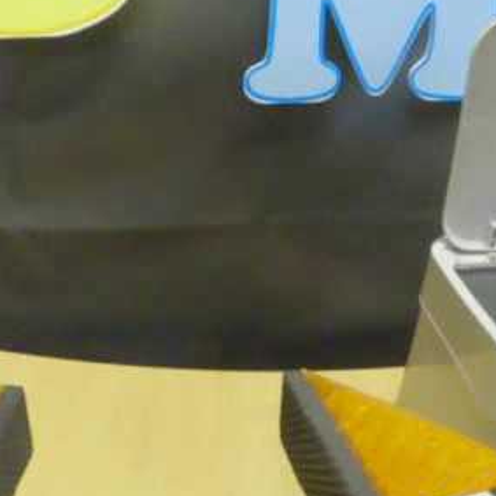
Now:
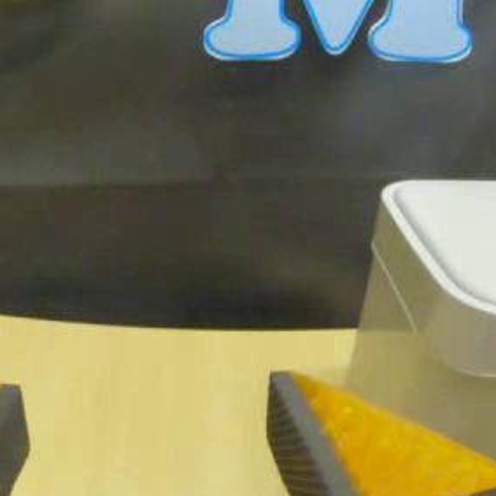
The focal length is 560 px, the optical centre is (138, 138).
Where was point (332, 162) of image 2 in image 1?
[374, 205]
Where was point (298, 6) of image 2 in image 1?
[338, 47]
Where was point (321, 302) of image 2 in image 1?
[365, 348]
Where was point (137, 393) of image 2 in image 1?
[175, 438]
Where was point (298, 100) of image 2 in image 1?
[339, 143]
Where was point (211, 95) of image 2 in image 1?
[251, 139]
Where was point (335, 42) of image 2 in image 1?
[375, 84]
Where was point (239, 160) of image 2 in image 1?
[279, 204]
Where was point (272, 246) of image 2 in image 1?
[312, 288]
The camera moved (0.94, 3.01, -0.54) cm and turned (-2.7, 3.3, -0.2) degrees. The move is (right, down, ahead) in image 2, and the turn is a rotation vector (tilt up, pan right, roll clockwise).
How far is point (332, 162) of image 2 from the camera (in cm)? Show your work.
In image 1: (374, 205)
Lens distortion: too large to triangulate
Estimated depth ≈ 69.1 cm
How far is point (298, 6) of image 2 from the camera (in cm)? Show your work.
In image 1: (338, 47)
Lens distortion: too large to triangulate
Estimated depth ≈ 65.1 cm
